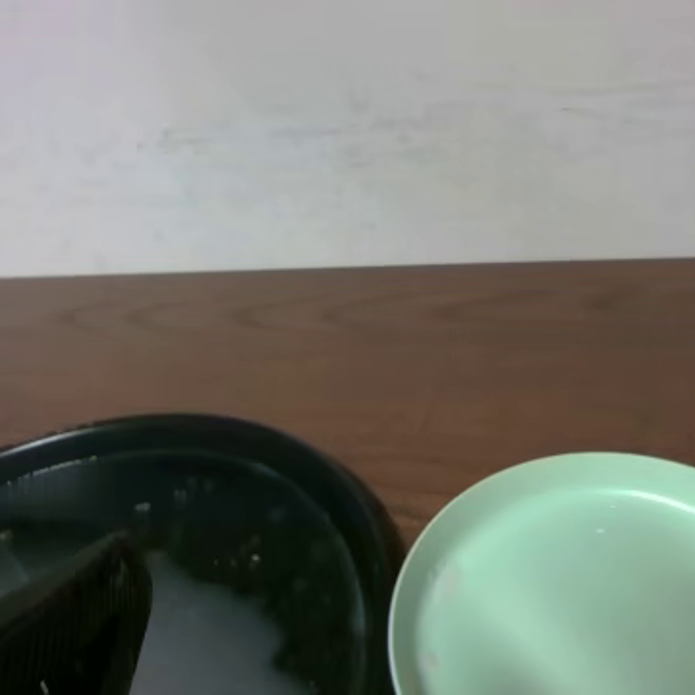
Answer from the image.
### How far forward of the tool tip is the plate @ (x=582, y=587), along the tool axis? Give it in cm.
13.8 centimetres or so.

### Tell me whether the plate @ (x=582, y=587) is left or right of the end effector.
It's right for the plate @ (x=582, y=587).

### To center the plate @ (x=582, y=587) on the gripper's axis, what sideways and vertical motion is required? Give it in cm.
Move 6.3 centimetres right and 14.4 centimetres down.

